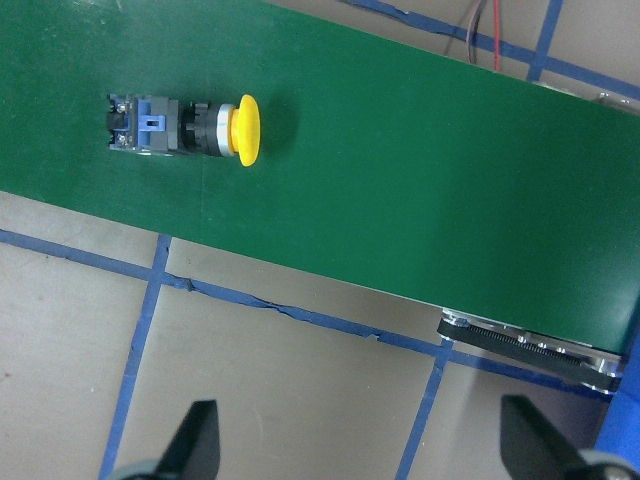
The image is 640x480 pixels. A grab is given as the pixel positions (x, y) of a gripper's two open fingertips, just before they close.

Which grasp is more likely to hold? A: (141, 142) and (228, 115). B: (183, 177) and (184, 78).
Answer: B

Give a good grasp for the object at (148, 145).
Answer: [[185, 81], [185, 174]]

